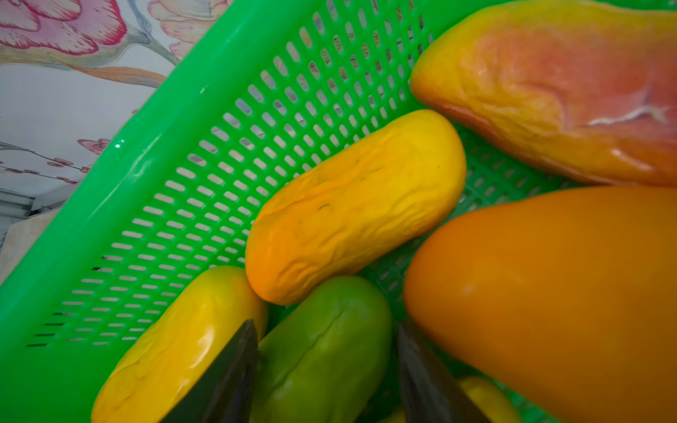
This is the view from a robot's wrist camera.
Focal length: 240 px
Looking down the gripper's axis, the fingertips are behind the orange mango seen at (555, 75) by 0.03 meters.
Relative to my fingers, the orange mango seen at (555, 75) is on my right.
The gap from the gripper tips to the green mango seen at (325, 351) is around 0.02 meters.
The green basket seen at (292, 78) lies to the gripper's left.
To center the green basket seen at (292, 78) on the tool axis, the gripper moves 0.02 meters left and 0.09 meters up.
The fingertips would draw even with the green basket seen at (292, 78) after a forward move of 0.05 meters.
